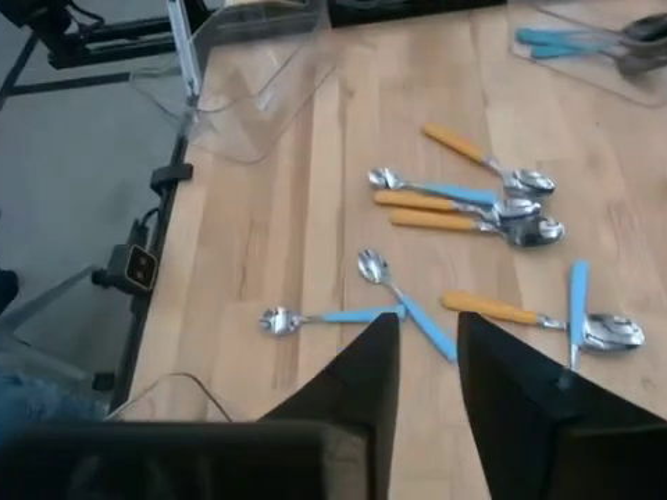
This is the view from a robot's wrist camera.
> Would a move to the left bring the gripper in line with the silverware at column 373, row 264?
Yes.
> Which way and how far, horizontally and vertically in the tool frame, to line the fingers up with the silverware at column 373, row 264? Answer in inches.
You'd move 0.9 inches left and 5.2 inches down.
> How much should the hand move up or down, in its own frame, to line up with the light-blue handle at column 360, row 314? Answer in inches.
Move the gripper 6.8 inches down.
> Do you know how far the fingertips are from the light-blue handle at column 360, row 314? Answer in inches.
I'd put it at 14.6 inches.
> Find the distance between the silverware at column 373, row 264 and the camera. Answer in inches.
It's about 19.7 inches away.
